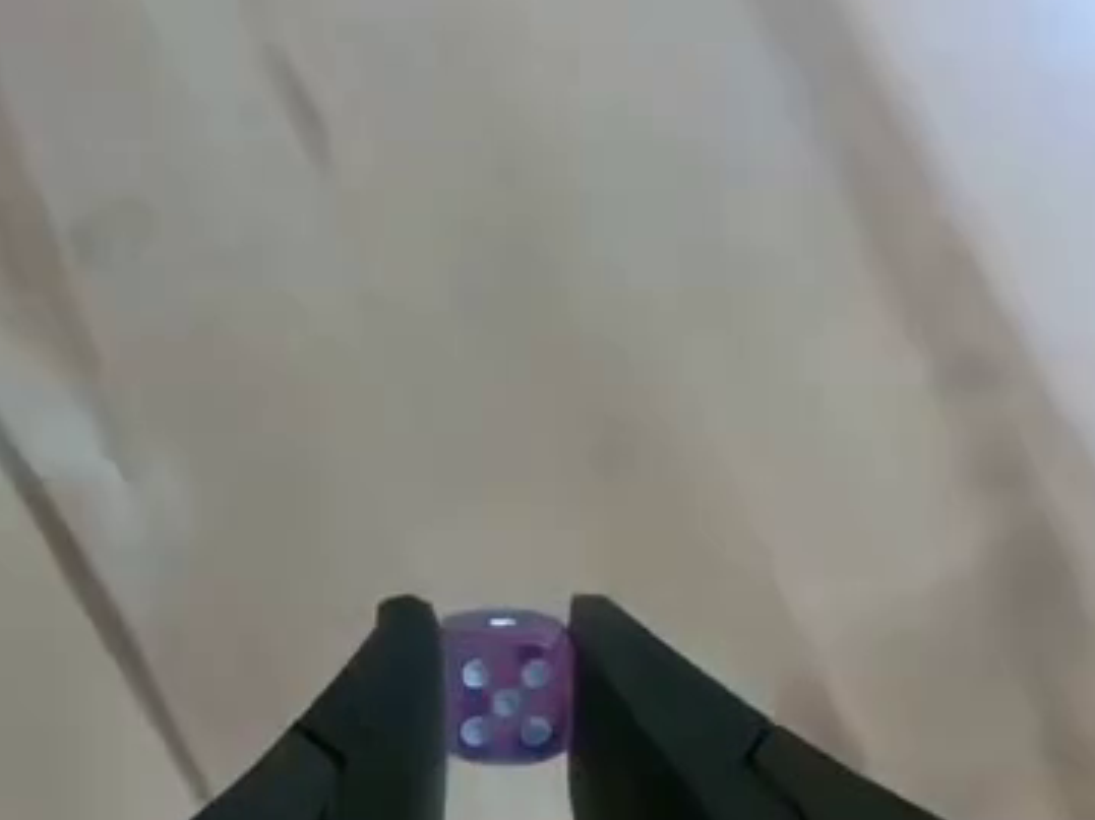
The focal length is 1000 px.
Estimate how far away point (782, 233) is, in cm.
14.0
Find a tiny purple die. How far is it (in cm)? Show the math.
Position in the image: (510, 656)
Endpoints: (507, 611), (507, 763)
Size in pixels = 763 - 611 = 152 px
True size ≈ 1.6 cm
Distance from the camera = focal length * true size / size in pixels = 1000 * 1.6 / 152 = 10.5 cm
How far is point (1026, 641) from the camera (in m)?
0.151
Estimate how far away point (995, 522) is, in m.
0.149
